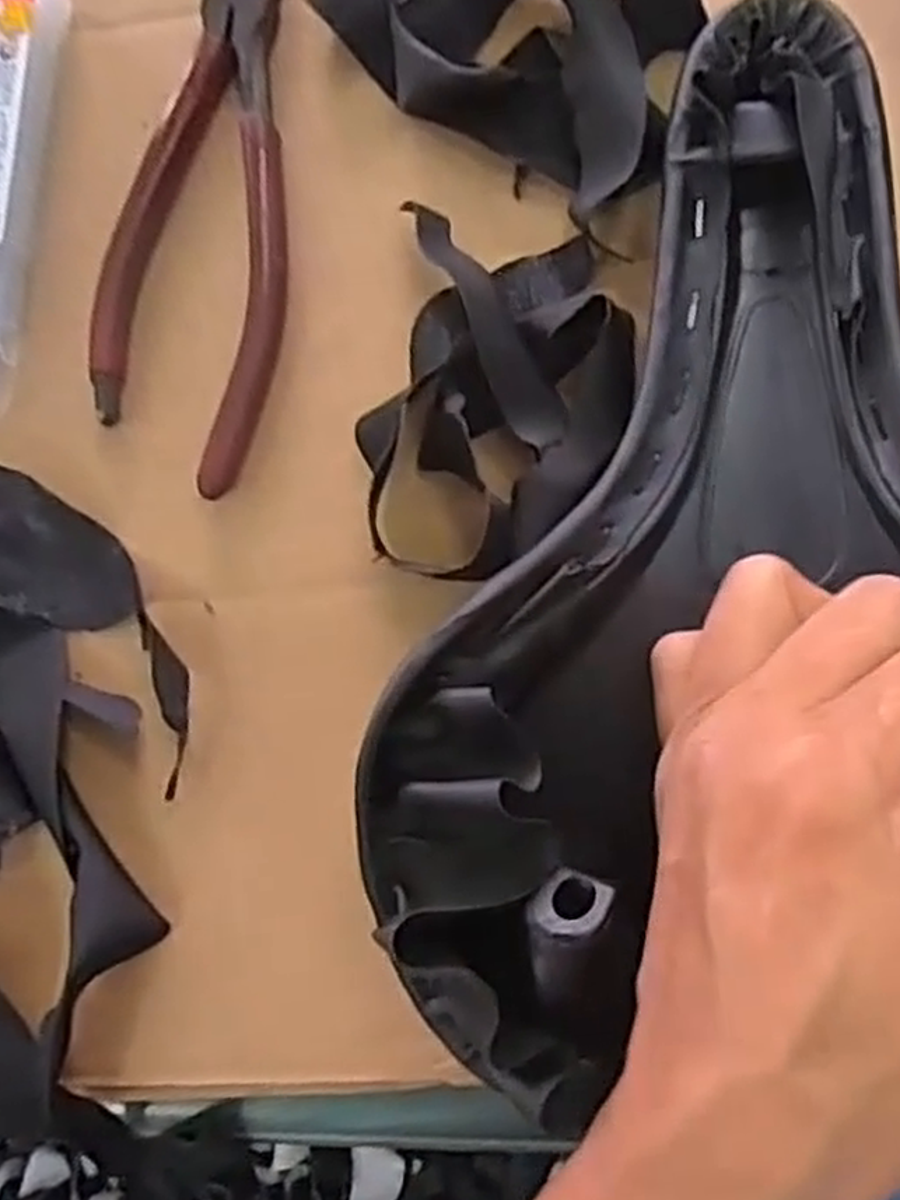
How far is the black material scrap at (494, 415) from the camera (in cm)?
25.7
